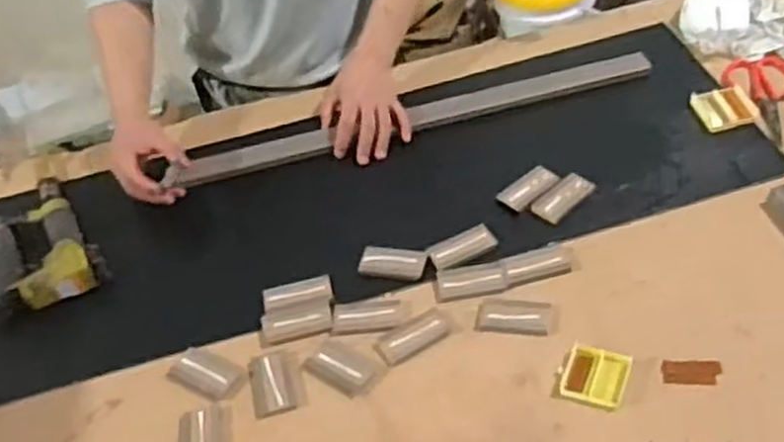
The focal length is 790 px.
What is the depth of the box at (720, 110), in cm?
110.4
